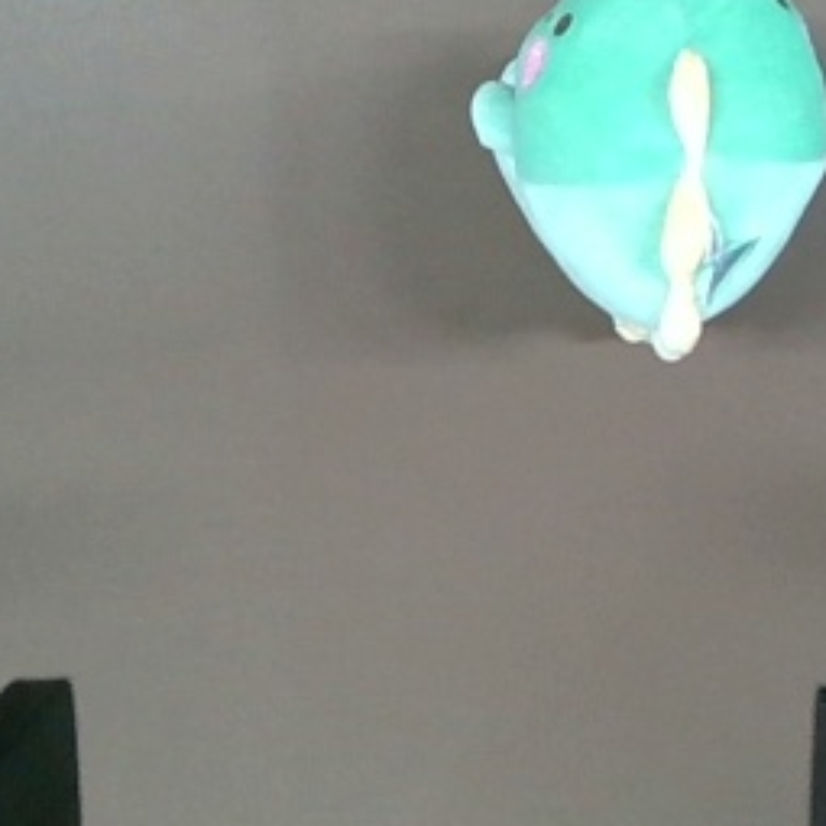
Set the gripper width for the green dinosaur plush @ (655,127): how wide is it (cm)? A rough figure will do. 11 centimetres
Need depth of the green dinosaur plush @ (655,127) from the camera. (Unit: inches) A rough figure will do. 15 inches
